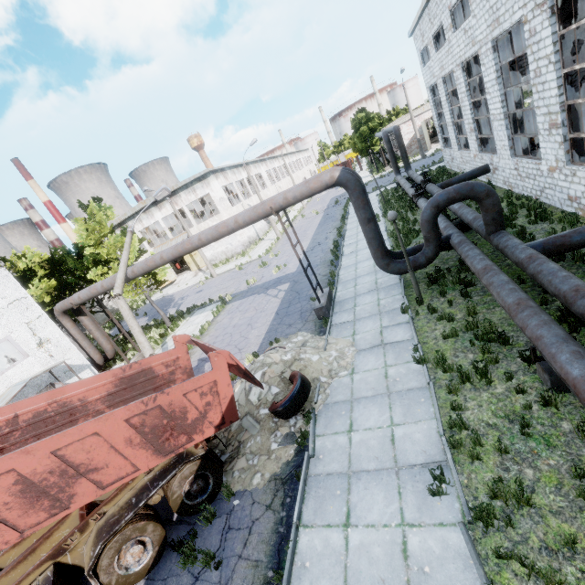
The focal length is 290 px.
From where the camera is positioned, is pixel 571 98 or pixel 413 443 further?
pixel 571 98

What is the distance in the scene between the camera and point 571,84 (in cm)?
1003

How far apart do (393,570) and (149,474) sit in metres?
5.31

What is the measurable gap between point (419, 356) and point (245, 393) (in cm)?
532

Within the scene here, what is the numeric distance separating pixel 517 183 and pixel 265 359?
15264 mm

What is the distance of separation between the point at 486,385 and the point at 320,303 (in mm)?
7020

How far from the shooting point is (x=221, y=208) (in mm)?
34375

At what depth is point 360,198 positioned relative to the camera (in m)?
10.1

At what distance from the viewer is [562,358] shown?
4.99 m

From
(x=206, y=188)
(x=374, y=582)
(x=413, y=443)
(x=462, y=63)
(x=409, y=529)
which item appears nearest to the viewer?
(x=374, y=582)

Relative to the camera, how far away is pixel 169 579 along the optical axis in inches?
236

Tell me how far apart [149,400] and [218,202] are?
3138cm

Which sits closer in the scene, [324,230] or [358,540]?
[358,540]

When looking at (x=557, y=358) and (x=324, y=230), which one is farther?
(x=324, y=230)

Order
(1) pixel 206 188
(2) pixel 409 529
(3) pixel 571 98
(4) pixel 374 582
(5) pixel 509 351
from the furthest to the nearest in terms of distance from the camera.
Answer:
(1) pixel 206 188
(3) pixel 571 98
(5) pixel 509 351
(2) pixel 409 529
(4) pixel 374 582

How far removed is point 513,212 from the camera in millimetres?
13109

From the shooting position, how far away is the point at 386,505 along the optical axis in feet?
17.7

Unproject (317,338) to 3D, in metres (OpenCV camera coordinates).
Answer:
(0.97, 1.79, 11.34)

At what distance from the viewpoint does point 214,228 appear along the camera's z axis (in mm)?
11867

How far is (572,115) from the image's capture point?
10398 mm

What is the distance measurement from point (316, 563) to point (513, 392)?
5.09 metres

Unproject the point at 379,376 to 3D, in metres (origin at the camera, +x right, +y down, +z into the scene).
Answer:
(2.47, 2.36, 8.27)

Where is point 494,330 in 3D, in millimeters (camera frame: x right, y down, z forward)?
(5421, 1016, 7832)
